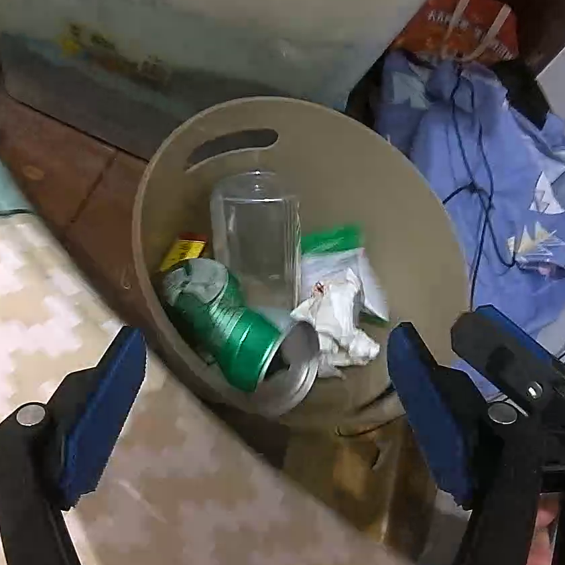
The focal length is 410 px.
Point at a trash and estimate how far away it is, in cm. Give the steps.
Location: (333, 305)
Edges: (318, 283), (356, 365)
Apparent span = √((356 - 318)² + (365 - 283)²) = 90 px
Actual span ≈ 6.8 cm
Distance from the camera = focal length · actual span / apparent span = 410 · 6.8 / 90 = 31.0 cm
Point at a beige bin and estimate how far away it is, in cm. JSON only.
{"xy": [344, 172], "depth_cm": 31.4}
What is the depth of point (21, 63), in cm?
36.9
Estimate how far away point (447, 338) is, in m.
0.24
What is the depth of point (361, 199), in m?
0.32
